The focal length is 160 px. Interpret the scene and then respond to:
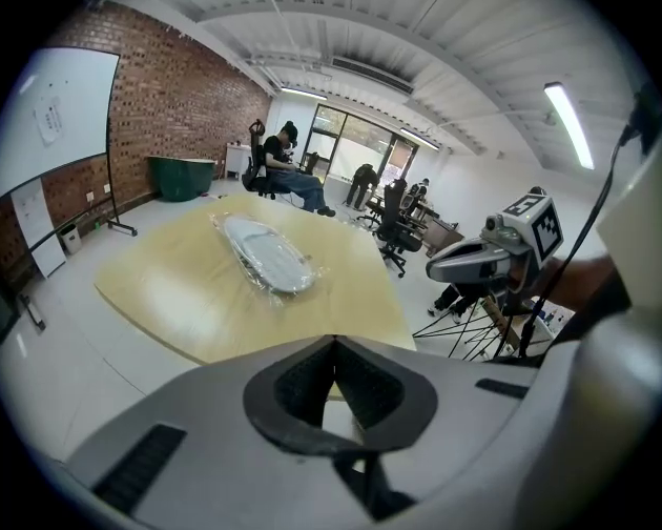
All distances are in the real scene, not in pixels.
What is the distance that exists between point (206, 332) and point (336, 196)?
457.0cm

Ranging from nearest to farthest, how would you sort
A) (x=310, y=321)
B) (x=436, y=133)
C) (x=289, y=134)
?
(x=310, y=321) → (x=289, y=134) → (x=436, y=133)

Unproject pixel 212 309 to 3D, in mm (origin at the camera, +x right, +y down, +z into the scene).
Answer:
(-172, 66, 197)

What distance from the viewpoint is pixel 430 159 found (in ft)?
13.402

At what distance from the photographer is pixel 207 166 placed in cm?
188.9

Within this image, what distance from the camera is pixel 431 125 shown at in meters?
2.860

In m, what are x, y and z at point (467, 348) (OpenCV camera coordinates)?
(1.495, 0.937, 1.318)

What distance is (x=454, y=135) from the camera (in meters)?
2.446

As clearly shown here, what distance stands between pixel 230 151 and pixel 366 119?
13.159 ft

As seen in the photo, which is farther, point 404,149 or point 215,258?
point 404,149

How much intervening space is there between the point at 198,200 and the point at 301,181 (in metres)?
1.683

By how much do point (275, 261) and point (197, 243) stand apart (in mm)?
188

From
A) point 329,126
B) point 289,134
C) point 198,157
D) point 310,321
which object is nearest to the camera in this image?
point 310,321

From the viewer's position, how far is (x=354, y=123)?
12.711ft

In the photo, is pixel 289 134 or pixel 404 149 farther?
pixel 404 149

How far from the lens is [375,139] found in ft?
13.473

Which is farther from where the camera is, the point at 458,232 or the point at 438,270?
the point at 458,232

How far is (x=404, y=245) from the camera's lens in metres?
1.831

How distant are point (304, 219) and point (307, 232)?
0.356 ft

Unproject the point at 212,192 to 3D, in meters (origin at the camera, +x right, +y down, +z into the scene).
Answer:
(-2.038, -1.227, 2.218)

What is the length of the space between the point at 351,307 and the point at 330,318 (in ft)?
0.176

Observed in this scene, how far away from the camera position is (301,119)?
3.739 m

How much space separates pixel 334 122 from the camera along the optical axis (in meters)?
3.887
